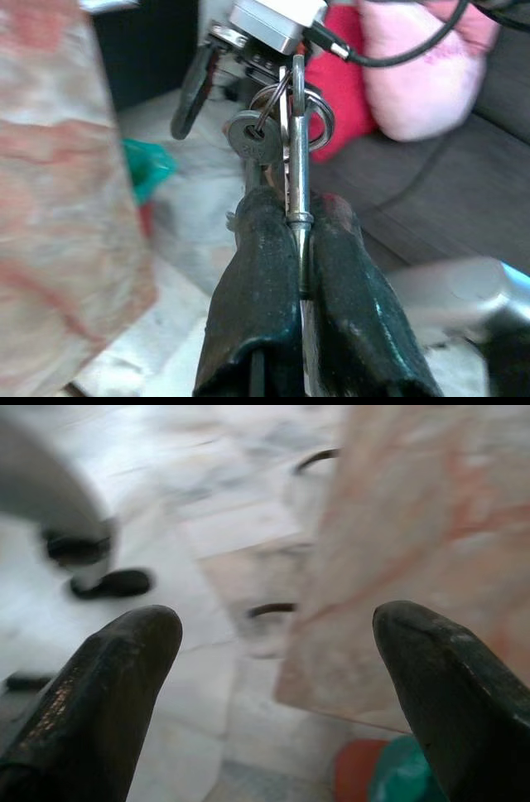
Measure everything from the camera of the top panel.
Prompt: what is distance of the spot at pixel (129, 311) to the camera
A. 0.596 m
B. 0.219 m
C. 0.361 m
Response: A. 0.596 m

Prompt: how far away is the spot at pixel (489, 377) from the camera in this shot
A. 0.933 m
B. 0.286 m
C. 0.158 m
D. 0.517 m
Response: B. 0.286 m

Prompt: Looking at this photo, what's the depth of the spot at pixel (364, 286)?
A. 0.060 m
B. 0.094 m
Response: A. 0.060 m

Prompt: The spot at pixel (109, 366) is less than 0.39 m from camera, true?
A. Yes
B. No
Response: B. No

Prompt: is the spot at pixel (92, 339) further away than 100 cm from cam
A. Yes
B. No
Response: B. No

